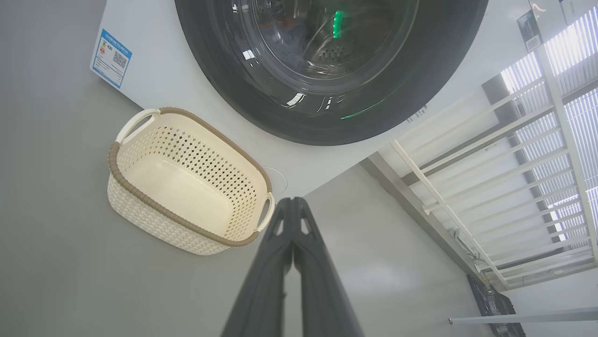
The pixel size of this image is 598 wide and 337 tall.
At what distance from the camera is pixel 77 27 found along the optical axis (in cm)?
50.7

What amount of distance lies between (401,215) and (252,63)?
56.96 inches

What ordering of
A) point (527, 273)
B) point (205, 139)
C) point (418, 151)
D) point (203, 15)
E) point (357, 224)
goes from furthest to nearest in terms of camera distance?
point (527, 273), point (418, 151), point (357, 224), point (205, 139), point (203, 15)

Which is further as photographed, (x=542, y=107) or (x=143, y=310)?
(x=542, y=107)

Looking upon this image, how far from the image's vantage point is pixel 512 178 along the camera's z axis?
1445 mm

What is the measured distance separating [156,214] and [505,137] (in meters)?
1.745

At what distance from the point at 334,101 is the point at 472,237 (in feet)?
6.772

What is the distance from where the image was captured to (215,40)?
14.44 inches

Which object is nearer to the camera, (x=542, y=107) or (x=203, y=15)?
(x=203, y=15)

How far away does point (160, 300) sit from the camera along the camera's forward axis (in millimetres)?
367

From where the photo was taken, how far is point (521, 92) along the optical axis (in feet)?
3.701

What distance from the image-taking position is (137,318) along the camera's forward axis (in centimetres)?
33.3

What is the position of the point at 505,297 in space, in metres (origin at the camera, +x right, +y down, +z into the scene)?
(2.061, 1.328, 2.137)

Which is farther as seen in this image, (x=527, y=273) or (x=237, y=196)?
(x=527, y=273)

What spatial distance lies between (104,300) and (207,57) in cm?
40.9

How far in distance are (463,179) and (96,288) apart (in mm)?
1858

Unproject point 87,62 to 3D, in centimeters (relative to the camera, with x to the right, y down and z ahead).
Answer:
(-47.9, -23.1, 48.6)

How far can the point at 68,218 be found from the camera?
338mm

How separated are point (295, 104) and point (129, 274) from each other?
15.93 inches

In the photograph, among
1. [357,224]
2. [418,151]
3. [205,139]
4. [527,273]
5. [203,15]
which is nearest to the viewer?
[203,15]

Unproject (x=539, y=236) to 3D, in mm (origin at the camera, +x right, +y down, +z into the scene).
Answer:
(1968, 583, 1742)

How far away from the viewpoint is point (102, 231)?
0.361 metres

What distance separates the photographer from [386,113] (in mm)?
400
